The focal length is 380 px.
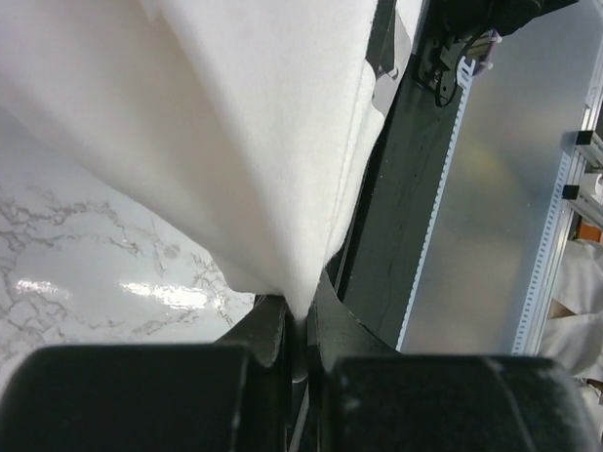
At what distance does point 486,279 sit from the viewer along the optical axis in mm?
619

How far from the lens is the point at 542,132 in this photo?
2.182 ft

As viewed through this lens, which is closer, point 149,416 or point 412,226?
point 149,416

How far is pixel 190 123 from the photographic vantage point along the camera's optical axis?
10.1cm

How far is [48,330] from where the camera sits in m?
0.276

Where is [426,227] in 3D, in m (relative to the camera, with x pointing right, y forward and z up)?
(0.167, 0.508, -0.003)

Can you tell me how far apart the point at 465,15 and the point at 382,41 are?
1.201 ft

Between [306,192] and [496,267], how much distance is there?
624 mm

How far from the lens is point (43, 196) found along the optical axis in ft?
0.867

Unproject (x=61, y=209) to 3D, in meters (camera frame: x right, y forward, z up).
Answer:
(-0.170, 0.271, 0.012)

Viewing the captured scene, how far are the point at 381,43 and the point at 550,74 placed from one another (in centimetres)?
67.0

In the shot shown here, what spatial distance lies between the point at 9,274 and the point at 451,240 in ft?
1.648

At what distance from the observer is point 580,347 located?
0.996 m

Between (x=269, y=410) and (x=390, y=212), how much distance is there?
0.425 m

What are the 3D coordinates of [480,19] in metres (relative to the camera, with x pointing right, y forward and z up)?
(0.204, 0.430, 0.236)

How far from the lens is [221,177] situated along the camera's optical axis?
10.3 cm

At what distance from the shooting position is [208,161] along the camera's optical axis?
103 mm

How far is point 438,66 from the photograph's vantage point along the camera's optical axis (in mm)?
468

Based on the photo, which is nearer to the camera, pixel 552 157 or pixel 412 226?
pixel 412 226

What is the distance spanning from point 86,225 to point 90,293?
0.052 meters

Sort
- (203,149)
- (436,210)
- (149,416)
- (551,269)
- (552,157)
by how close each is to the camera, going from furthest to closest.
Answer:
(551,269), (552,157), (436,210), (203,149), (149,416)

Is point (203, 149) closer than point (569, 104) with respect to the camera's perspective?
Yes

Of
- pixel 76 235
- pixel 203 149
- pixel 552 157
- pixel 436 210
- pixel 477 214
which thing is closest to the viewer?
pixel 203 149
